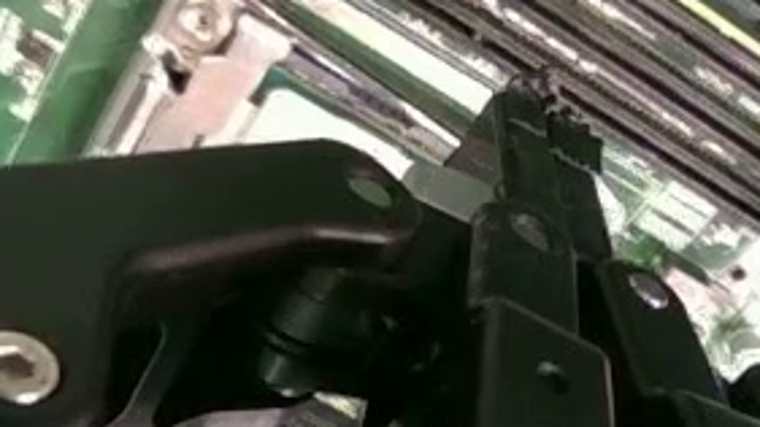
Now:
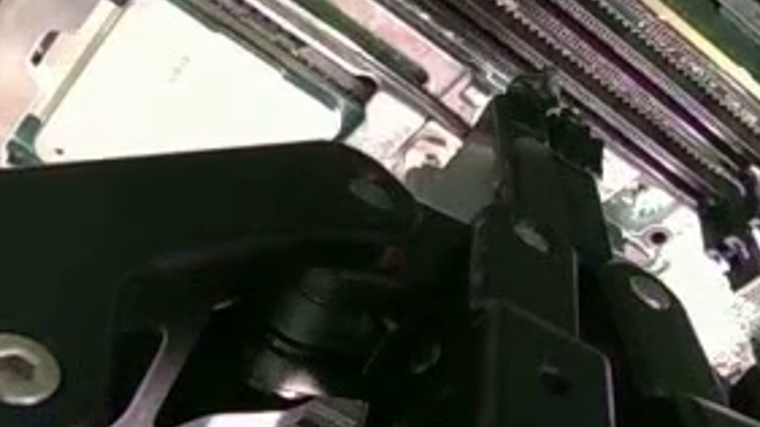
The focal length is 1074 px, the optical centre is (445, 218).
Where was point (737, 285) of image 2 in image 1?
out of view
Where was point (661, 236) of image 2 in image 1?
[741, 271]
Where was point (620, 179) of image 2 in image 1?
[700, 218]
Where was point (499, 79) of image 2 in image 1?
hidden
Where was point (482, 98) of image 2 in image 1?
hidden
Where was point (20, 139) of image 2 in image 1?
hidden
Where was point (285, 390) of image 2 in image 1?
on the gripper
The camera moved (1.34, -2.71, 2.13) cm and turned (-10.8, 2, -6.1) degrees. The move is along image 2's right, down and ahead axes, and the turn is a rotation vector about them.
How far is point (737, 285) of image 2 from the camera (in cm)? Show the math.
In image 1: out of view, so can't triangulate
Depth ~ 17.5 cm
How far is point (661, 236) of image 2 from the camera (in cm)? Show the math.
In image 1: (741, 271)
Lens distortion: small
Corrected for the turn = (741, 271) rotated by (10.8, -2, 6.1) degrees = (706, 98)
Parallax in y = 98 - 236 = -138 px
Pixels from centre = 98 - 218 = -120 px
Depth = (focal length * move down - pixels from centre * move ahead) / parallax = (1074 * (-2.71) - (-120) * 2.13) / (-138) = (-2910.54 - (-255.6)) / (-138) = -2654.94 / (-138) = 19.2 cm
